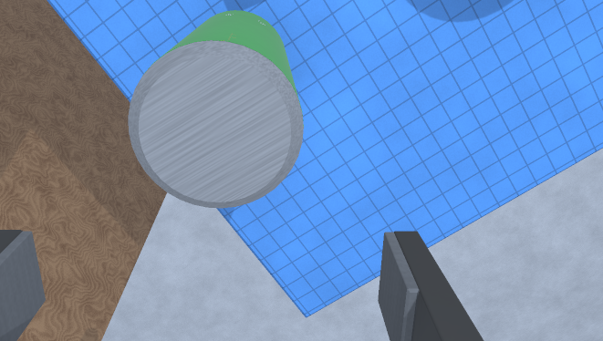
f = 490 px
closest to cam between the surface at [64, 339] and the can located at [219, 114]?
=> can located at [219, 114]
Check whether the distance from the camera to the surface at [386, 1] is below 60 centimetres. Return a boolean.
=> true
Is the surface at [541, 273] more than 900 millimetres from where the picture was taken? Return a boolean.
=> true
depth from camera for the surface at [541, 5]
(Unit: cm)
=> 27.0
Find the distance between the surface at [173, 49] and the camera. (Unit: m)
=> 0.140
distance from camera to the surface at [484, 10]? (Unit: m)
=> 0.269
